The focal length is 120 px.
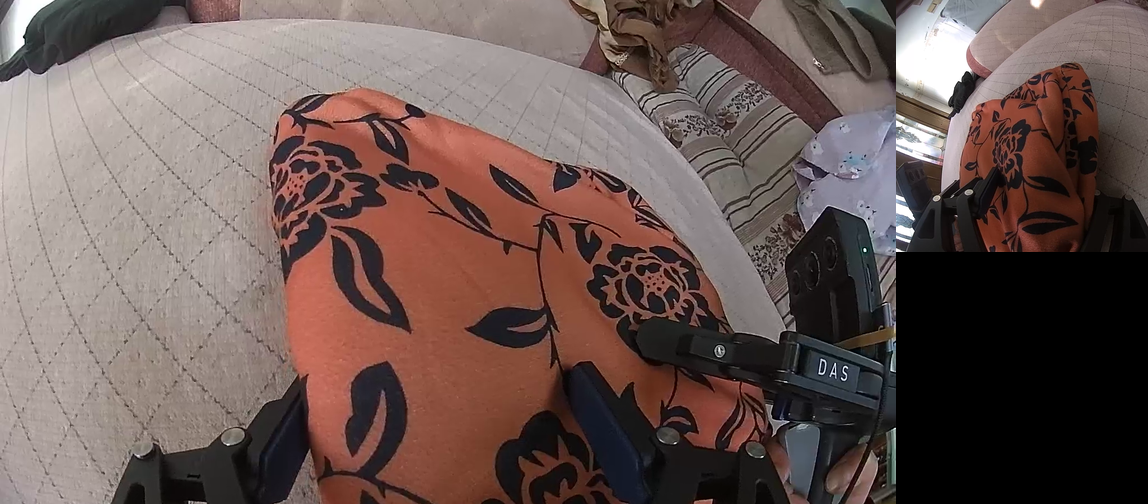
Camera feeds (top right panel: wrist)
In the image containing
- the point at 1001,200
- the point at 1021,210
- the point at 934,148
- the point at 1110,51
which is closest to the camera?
the point at 1021,210

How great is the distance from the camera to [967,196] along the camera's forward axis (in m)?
0.06

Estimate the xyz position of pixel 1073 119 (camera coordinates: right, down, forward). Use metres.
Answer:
(0.040, -0.005, 0.085)

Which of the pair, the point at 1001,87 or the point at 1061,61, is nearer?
the point at 1061,61

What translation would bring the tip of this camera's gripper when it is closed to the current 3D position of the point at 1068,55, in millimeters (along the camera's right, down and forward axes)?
(76, -185, 63)

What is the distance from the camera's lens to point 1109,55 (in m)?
0.12

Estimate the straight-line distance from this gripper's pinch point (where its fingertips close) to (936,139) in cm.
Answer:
113.8

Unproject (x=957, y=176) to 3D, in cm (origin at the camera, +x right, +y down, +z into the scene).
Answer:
(-23.2, 17.1, 35.1)

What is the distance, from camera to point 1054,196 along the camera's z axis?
5.8 centimetres

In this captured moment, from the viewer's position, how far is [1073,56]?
0.18 m

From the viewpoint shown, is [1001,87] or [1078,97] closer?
[1078,97]

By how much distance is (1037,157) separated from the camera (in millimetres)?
70

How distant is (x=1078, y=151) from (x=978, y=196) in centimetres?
7.7

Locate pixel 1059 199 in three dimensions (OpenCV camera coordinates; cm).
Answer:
(2.1, 4.2, 5.6)

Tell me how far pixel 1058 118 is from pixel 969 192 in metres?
0.08

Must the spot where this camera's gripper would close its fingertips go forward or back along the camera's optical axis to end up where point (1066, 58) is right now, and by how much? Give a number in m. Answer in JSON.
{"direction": "forward", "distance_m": 0.062}

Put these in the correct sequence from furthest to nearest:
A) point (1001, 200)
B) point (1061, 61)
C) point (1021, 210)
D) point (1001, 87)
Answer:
point (1001, 87)
point (1061, 61)
point (1001, 200)
point (1021, 210)

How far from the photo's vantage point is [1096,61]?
13.7 centimetres

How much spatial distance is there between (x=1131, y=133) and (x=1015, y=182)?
11.3cm

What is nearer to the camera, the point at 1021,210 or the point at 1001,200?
the point at 1021,210

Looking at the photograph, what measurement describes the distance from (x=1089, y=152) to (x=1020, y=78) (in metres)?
0.25

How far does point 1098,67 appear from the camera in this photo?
13.0 cm

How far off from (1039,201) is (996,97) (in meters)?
0.31

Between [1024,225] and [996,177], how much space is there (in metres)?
0.05

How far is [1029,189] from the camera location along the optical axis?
64mm

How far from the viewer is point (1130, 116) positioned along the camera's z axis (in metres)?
0.08

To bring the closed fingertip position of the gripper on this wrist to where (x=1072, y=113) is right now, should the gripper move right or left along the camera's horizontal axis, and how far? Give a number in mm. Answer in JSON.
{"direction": "right", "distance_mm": 29}
